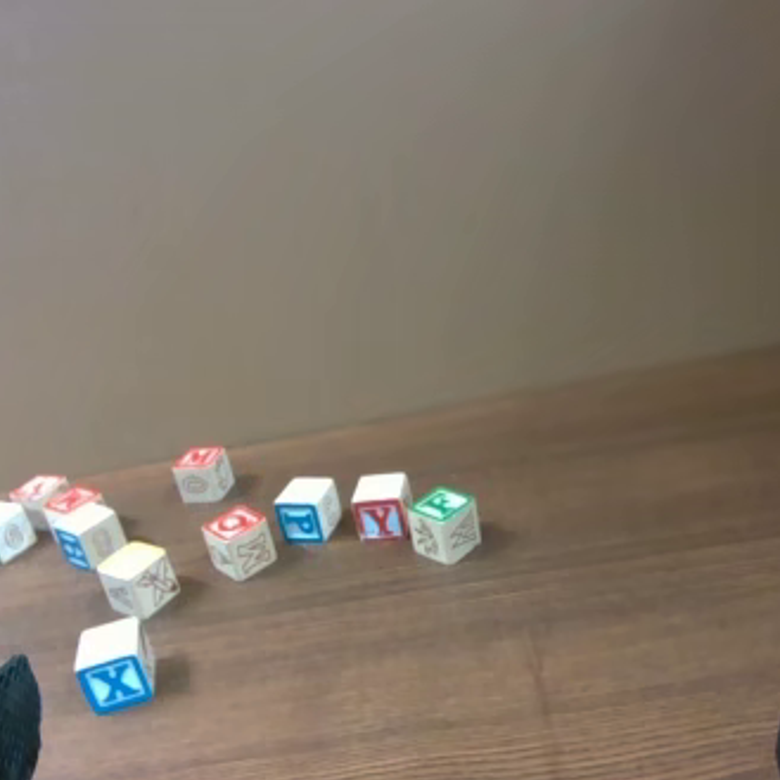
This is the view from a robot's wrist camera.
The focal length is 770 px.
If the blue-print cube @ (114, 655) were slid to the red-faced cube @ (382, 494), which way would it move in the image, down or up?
up
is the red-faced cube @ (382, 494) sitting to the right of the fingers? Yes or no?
no
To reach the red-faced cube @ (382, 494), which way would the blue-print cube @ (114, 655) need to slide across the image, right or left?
right
